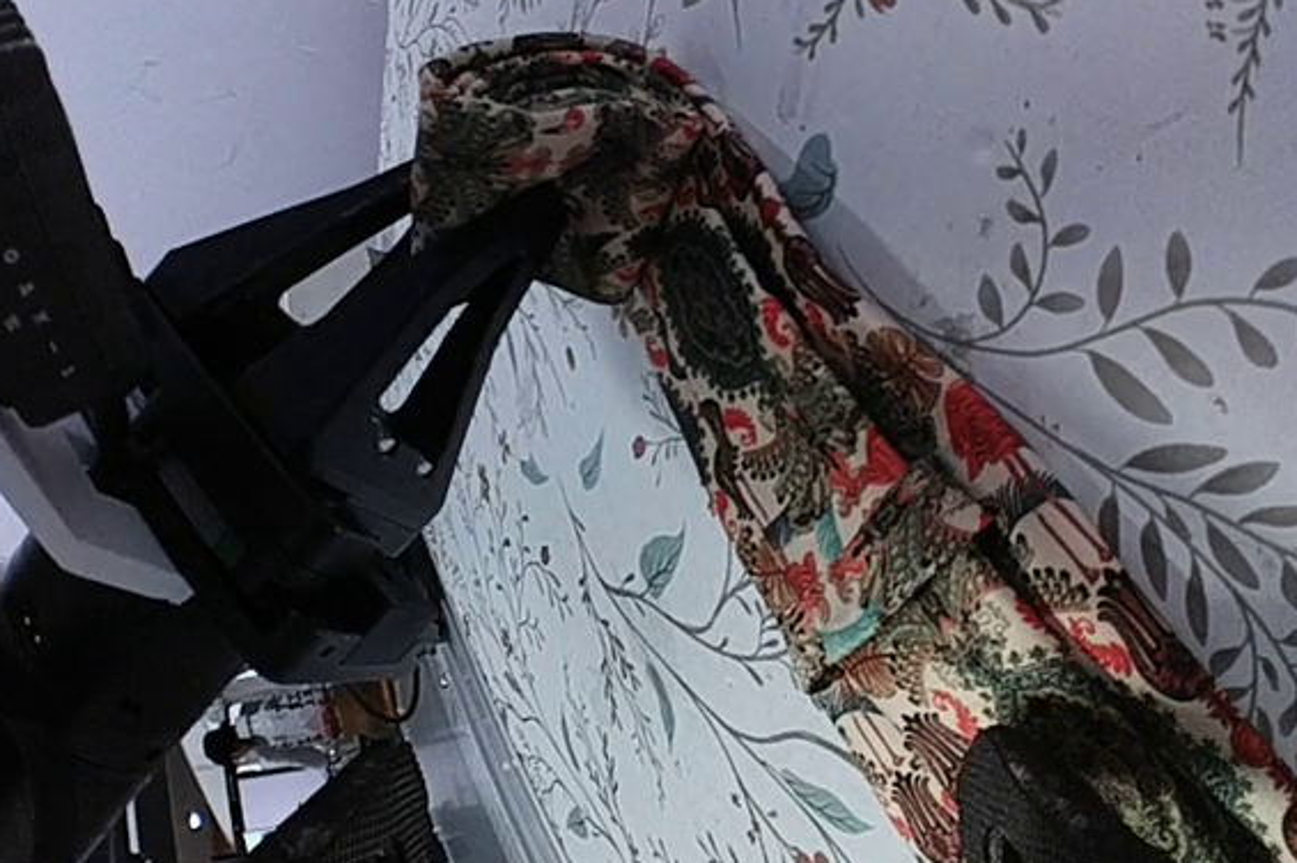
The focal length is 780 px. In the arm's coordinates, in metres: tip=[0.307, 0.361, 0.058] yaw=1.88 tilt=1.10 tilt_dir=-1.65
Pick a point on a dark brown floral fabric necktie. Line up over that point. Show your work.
Dark brown floral fabric necktie: pixel (949, 597)
Spot straight below the gripper: (892, 700)
Offset right in the picture: about 0.010 m
Offset up in the picture: about 0.021 m
Picture right, in the arm's axes = (cos(yaw), sin(yaw)) = (cos(1.88), sin(1.88)) = (-0.304, 0.953)
Picture up, in the arm's axes = (-sin(yaw), cos(yaw)) = (-0.953, -0.304)
Move = offset right * picture right + offset up * picture up = 0.010 * (-0.304, 0.953) + 0.021 * (-0.953, -0.304) = (-0.023, 0.003) m
Target = tip + move = (0.307, 0.361) + (-0.023, 0.003) = (0.284, 0.364) m
Distance to move = sqrt((-0.023)^2 + 0.003^2) = 0.023 m
Already lined up (within 0.02 m)? 0.023 >= 0.02, so no
